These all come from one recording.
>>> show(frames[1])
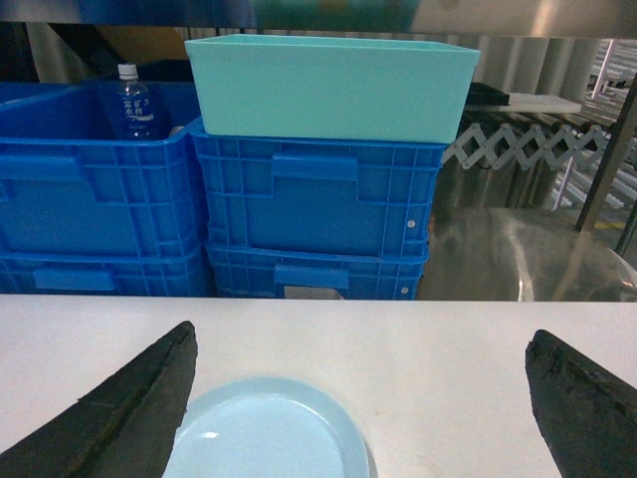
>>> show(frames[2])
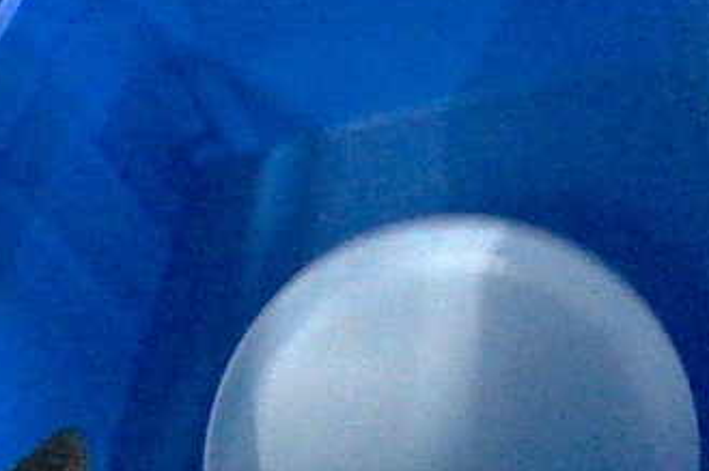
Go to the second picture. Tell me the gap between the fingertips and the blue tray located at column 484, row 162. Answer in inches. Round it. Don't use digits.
Fifteen inches
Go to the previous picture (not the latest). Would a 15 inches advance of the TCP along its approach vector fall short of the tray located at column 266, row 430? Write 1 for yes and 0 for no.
0
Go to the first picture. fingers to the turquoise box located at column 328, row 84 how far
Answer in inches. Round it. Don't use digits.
Sixteen inches
